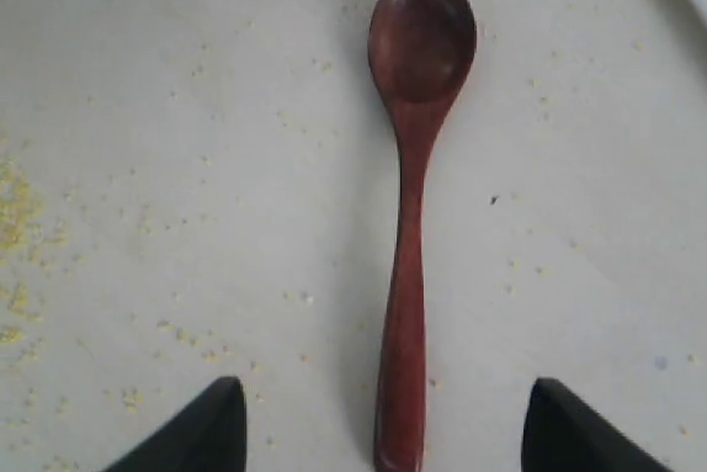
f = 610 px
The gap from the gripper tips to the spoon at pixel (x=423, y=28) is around 16 centimeters.
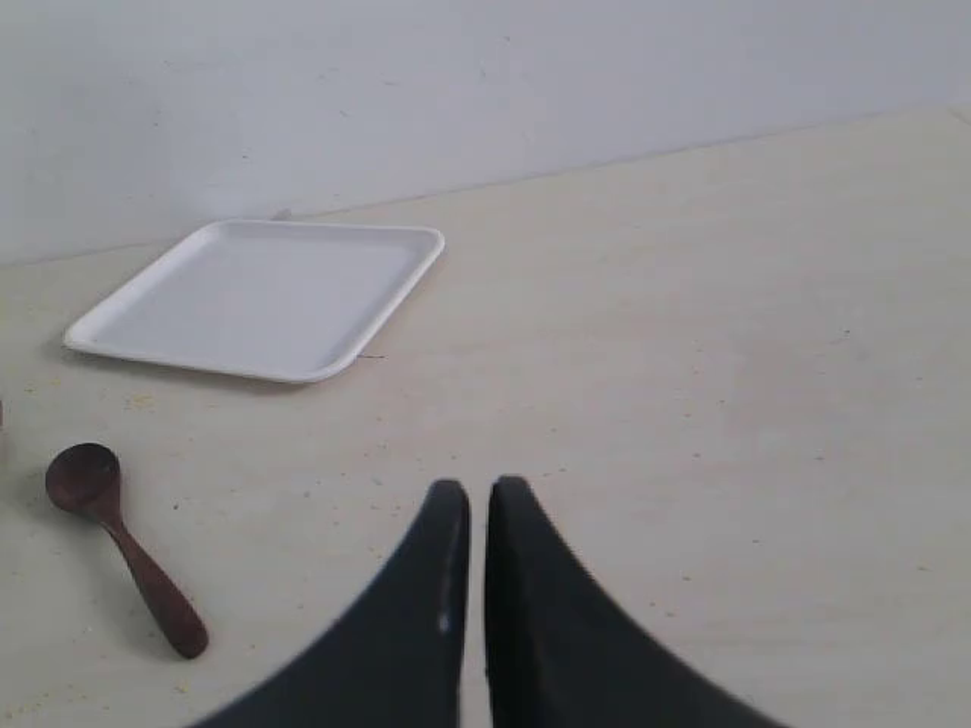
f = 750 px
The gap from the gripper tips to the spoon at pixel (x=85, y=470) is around 39 centimeters.
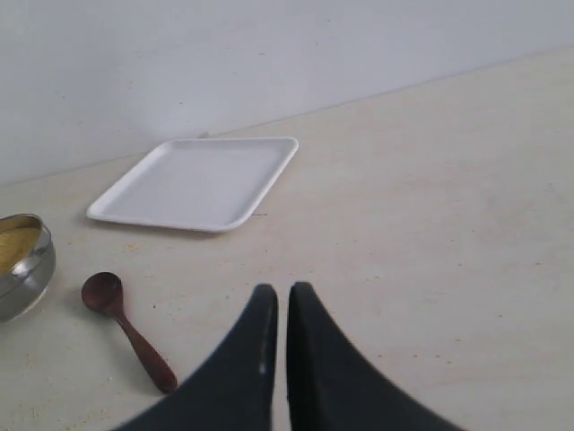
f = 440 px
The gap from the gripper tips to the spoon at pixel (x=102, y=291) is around 38 centimeters.
